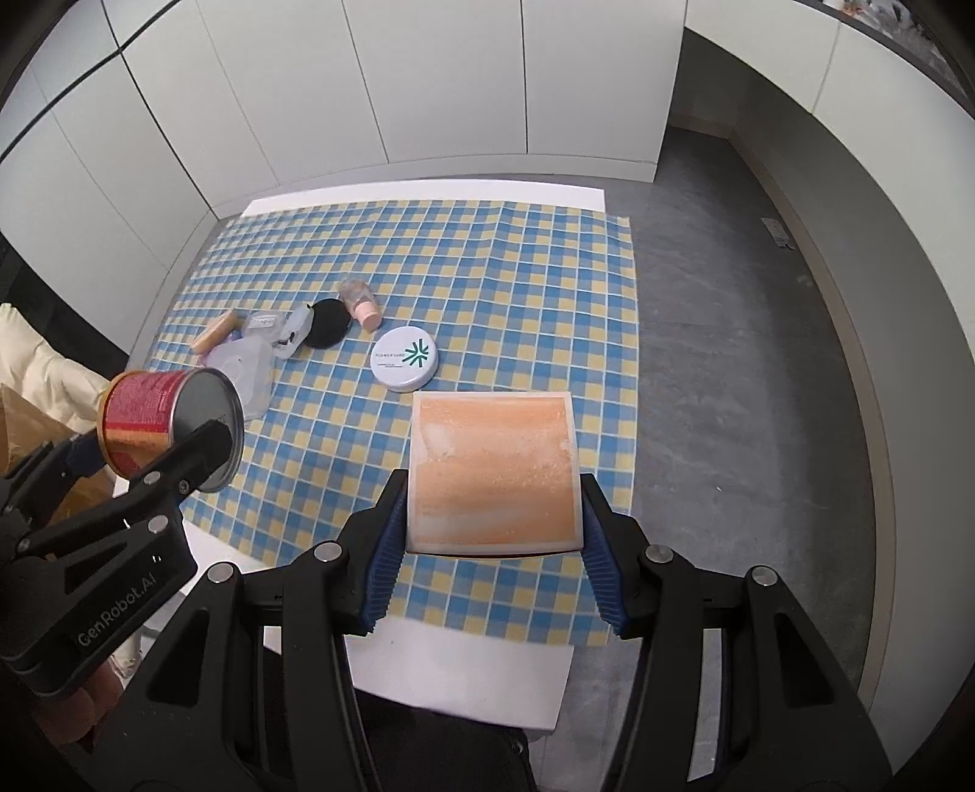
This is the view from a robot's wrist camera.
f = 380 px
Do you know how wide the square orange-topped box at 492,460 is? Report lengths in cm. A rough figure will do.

5

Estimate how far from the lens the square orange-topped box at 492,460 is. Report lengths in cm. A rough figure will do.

11

